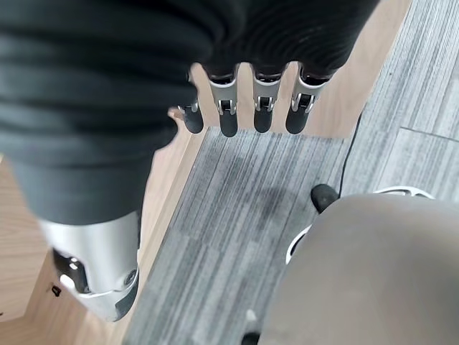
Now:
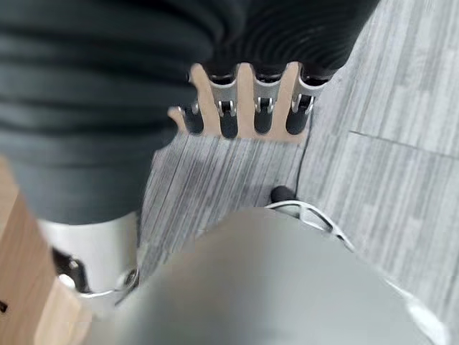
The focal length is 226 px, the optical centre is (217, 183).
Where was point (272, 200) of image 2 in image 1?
[312, 199]
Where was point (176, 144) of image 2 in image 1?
[216, 141]
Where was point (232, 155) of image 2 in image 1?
[271, 152]
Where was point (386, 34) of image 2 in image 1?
[440, 25]
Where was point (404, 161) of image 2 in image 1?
out of view
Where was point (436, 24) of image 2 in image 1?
out of view
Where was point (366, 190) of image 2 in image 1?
[417, 190]
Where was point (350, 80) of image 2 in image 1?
[402, 74]
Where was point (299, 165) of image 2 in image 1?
[343, 162]
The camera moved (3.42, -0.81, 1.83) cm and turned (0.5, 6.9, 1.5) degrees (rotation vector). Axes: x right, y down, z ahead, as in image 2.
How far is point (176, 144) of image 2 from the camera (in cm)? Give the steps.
Match in image 1: (216, 141)
Lens distortion: small
Corrected for the turn = (216, 141) rotated by (-0.5, -6.9, -1.5) degrees = (188, 143)
Disparity in x = 188 - 176 = 12 px
Pixels from centre = 188 - 217 = -29 px
Depth = (focal length × move right - pixels from centre × move ahead) / disparity = (226 × 3.42 - (-29) × 1.83) / 12 = (772.92 - (-53.07)) / 12 = 825.99 / 12 = 68.8 cm
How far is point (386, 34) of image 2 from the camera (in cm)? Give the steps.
Match in image 1: (440, 25)
Lens distortion: too large to triangulate
Estimated depth ≈ 62.5 cm
